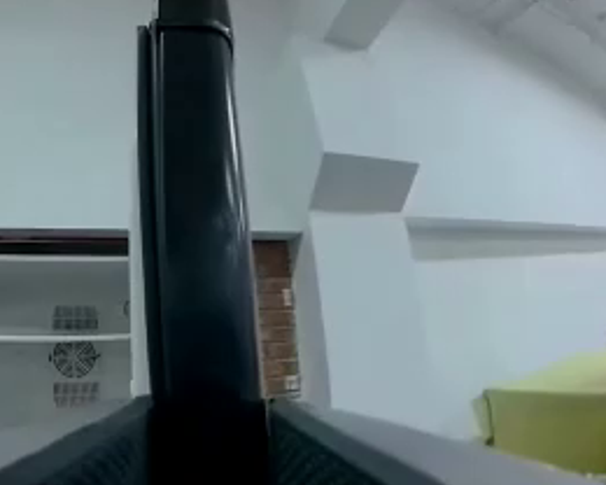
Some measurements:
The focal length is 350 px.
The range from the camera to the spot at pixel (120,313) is 0.6 metres.
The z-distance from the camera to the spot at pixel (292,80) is 1.3 metres.
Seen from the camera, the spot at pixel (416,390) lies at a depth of 1.2 metres.
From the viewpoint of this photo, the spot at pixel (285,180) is 1.3 metres away.
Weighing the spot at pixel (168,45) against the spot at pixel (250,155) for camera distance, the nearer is the spot at pixel (168,45).
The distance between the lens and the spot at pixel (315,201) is 1.2 metres.
